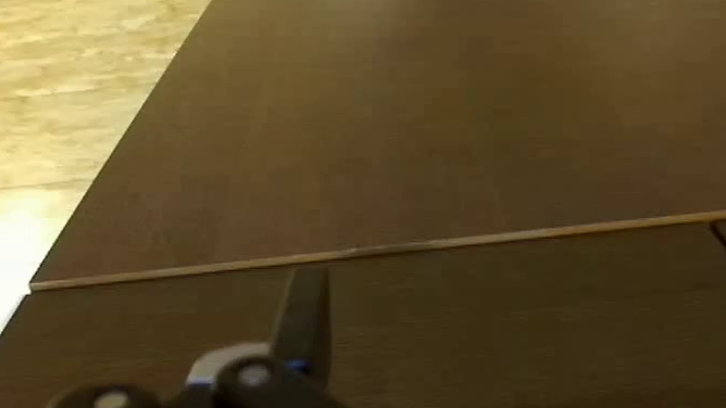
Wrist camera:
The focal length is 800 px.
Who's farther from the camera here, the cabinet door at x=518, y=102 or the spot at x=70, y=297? cabinet door at x=518, y=102
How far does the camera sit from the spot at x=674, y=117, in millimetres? 505
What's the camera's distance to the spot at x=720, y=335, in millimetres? 316
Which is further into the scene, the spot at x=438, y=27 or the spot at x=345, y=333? spot at x=438, y=27
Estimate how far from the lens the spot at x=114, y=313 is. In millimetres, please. 381
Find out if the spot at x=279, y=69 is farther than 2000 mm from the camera No
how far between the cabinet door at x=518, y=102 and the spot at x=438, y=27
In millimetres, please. 208
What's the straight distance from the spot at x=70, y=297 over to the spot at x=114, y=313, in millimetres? 31
